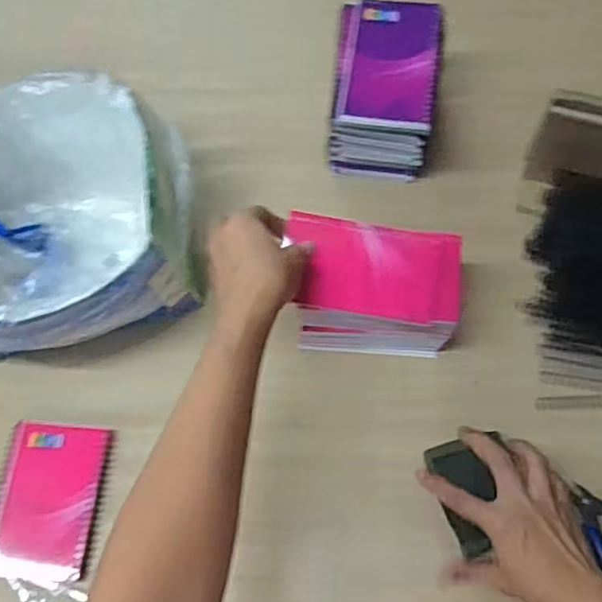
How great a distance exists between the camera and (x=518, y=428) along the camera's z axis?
0.577 meters

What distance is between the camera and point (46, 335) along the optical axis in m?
0.522

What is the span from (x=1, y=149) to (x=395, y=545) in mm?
511

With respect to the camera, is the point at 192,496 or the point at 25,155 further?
the point at 25,155

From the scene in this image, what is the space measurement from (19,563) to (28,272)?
26.9 centimetres

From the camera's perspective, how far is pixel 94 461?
587 millimetres

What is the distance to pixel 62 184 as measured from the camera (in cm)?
66.9

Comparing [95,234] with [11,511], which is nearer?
[11,511]

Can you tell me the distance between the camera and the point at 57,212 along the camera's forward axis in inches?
26.18

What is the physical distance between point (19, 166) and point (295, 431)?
367 mm

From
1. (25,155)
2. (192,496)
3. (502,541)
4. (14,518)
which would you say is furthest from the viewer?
(25,155)

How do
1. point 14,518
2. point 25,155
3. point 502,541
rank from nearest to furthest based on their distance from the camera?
point 502,541
point 14,518
point 25,155

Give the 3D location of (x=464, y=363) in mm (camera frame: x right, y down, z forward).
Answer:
(158, 61, 604)

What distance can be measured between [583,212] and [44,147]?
519 millimetres

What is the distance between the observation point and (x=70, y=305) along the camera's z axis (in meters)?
0.499

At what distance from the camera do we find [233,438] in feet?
1.302

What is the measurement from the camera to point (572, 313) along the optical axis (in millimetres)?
611

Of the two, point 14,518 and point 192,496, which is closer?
point 192,496

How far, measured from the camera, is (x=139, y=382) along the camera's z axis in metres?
0.662

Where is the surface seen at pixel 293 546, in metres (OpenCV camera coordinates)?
(-0.006, 0.229, 0.583)

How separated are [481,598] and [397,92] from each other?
446 mm

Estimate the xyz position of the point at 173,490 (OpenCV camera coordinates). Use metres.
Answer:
(-0.069, 0.104, 0.346)

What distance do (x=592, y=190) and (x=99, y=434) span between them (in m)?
0.519
